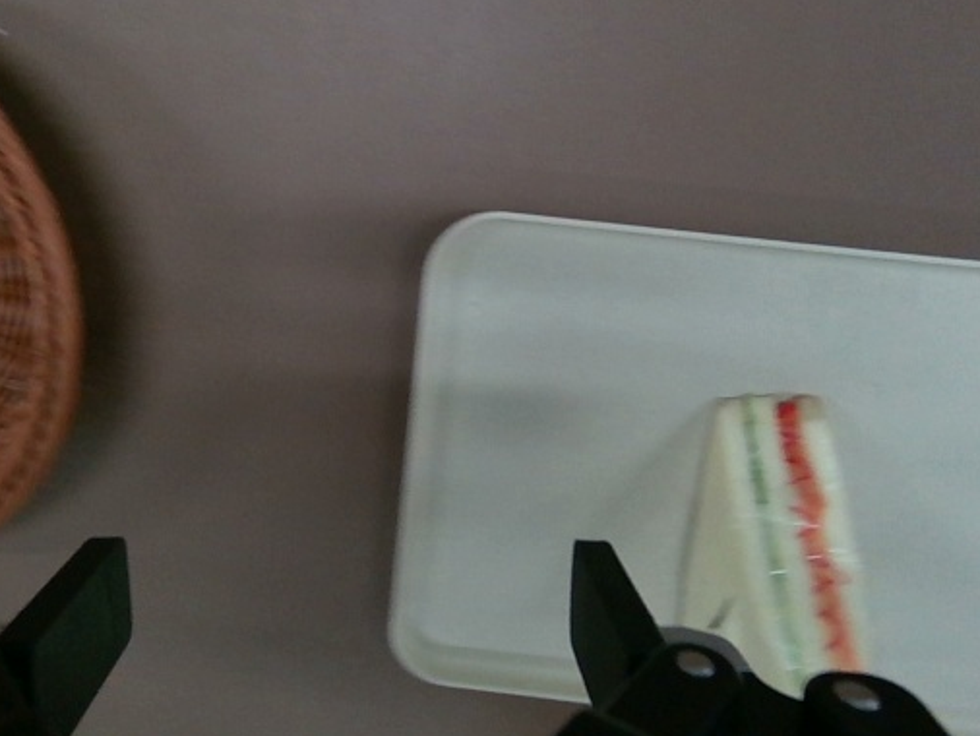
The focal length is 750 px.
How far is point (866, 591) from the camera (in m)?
0.392
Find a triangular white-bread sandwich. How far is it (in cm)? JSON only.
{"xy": [775, 583], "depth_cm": 31.6}
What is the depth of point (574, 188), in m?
0.349
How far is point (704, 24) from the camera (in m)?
0.326
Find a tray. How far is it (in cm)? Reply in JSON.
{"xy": [581, 345], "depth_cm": 36.8}
